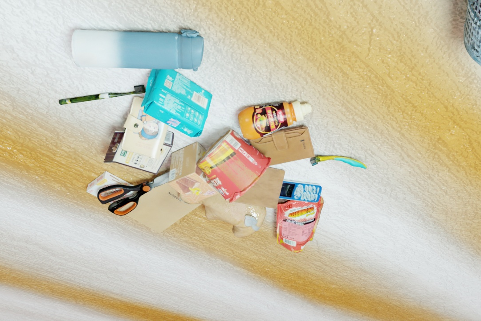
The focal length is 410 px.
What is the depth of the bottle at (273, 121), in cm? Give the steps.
Edge pixels: (240, 127), (309, 104)
Physical size across the view ≈ 15.0 cm
Size in pixels = √((309 − 240)² + (127 − 104)²) = 73 px
Distance from the camera = focal length × physical size ÷ size in pixels = 410 × 15.0 ÷ 73 = 84.2 cm
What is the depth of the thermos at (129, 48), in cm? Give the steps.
Edge pixels: (71, 46), (203, 50)
Physical size across the view ≈ 22.9 cm
Size in pixels = √((203 − 71)² + (50 − 46)²) = 132 px
Distance from the camera = focal length × physical size ÷ size in pixels = 410 × 22.9 ÷ 132 = 71.1 cm
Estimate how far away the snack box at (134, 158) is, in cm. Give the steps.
Edge pixels: (106, 152), (169, 152)
Physical size across the view ≈ 14.0 cm
Size in pixels = 169 − 106 = 63 px
Distance from the camera = focal length × physical size ÷ size in pixels = 410 × 14.0 ÷ 63 = 91.1 cm
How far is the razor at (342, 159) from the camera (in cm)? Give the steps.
Edge pixels: (310, 161), (364, 164)
Physical size across the view ≈ 12.9 cm
Size in pixels = √((364 − 310)² + (164 − 161)²) = 54 px
Distance from the camera = focal length × physical size ÷ size in pixels = 410 × 12.9 ÷ 54 = 97.9 cm
